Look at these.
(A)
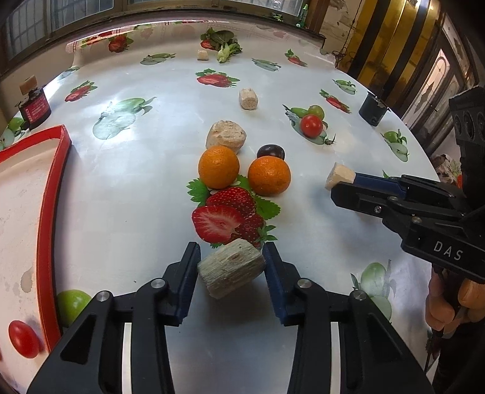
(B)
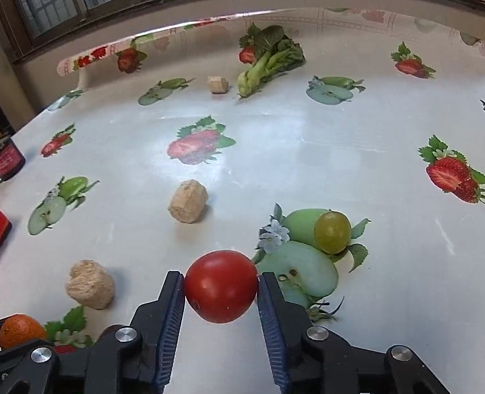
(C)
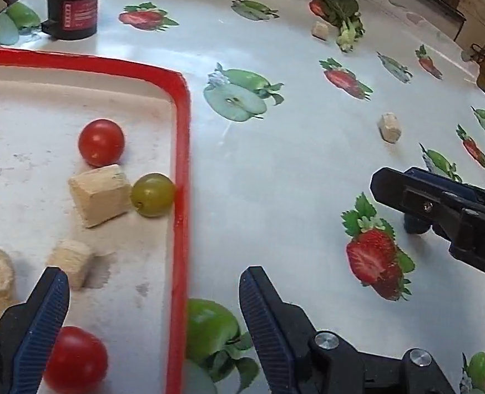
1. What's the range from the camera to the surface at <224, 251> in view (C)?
The depth is 21.1 cm.
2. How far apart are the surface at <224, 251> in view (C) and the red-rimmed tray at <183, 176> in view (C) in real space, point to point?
Best guess: 5.3 cm.
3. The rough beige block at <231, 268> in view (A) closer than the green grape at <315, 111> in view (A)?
Yes.
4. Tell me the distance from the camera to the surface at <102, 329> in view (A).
4.2 cm from the camera.
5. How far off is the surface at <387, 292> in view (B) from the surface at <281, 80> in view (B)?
I'd say 32.3 cm.
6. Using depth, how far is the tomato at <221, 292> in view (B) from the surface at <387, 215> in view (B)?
Around 15.3 cm, point to point.
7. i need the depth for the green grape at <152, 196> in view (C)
It's about 19.3 cm away.
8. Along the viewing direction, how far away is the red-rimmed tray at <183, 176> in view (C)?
About 20.4 cm.
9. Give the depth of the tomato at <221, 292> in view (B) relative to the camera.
Somewhere near 10.9 cm.
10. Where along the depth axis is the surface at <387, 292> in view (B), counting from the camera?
It's 15.9 cm away.
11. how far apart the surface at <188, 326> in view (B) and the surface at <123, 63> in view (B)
Best guess: 54.9 cm.
